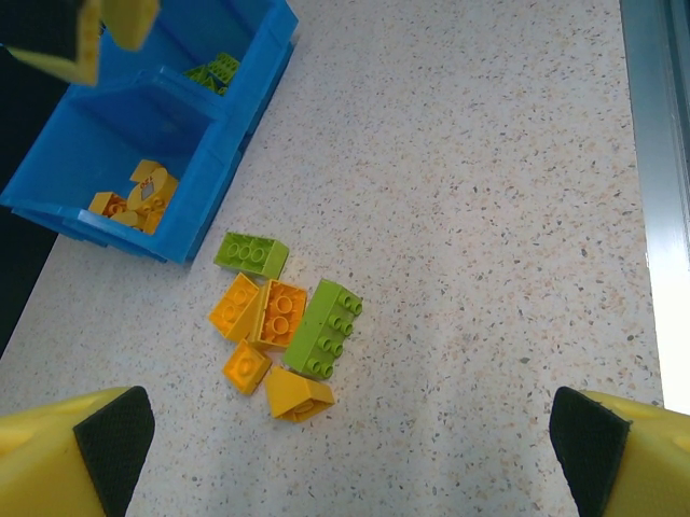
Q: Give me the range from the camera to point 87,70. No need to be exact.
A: 0.23 meters
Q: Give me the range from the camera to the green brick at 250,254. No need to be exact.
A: 0.35 meters
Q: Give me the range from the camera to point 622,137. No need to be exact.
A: 0.26 meters
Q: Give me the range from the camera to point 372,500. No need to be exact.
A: 0.25 meters
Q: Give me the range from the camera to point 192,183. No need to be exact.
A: 0.39 meters
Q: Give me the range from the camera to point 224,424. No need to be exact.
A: 0.32 meters
